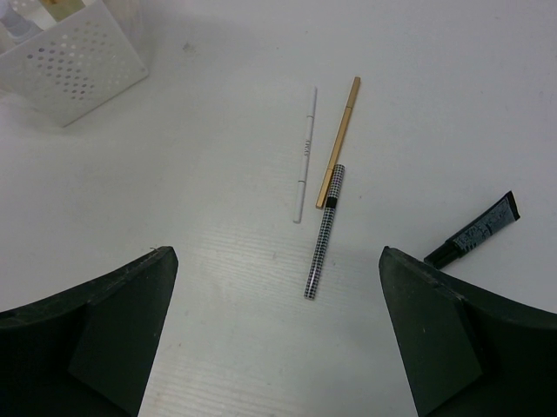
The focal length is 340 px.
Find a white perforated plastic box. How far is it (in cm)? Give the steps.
Pixel: (70, 69)
Edges: (24, 96), (123, 35)
Size in pixels = sqrt((123 - 24)^2 + (96 - 35)^2) = 116 px
Physical size: about 11.4 cm
Distance from the camera = focal length * physical size / size in pixels = 340 * 11.4 / 116 = 33.4 cm
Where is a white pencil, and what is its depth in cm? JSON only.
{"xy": [310, 117], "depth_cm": 35.2}
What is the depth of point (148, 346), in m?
0.119
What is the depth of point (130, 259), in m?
0.326
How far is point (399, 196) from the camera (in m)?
0.317
